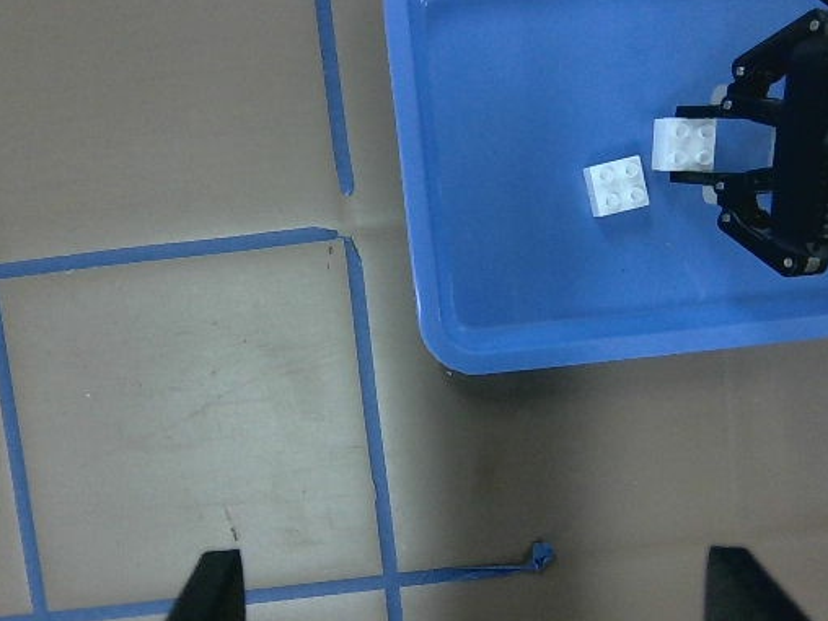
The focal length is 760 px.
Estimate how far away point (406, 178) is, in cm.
46.3
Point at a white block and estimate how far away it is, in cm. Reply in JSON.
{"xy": [616, 184], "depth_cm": 47.4}
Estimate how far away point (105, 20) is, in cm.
48.6
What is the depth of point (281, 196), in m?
0.495
